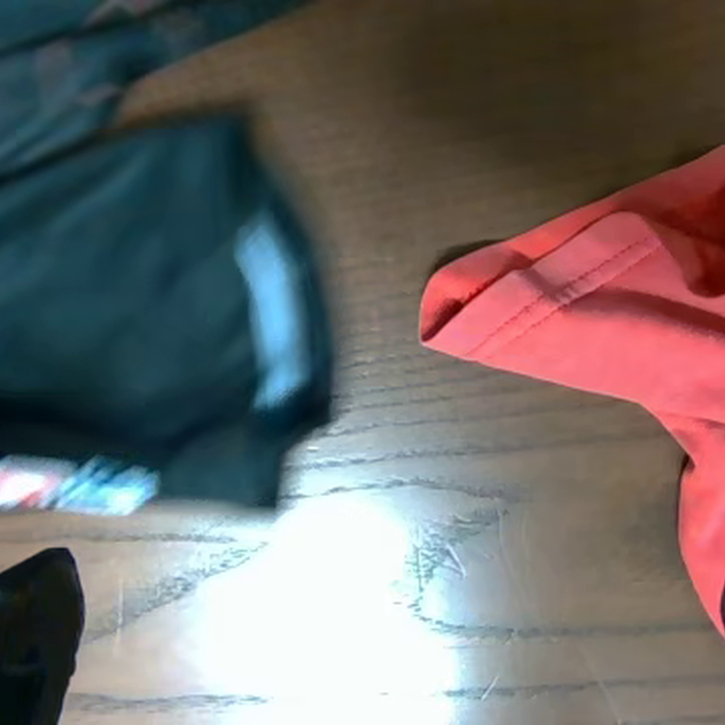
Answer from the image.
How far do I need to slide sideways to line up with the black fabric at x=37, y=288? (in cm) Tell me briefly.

It's 12.3 centimetres to the left.

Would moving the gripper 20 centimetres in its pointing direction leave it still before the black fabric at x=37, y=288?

no

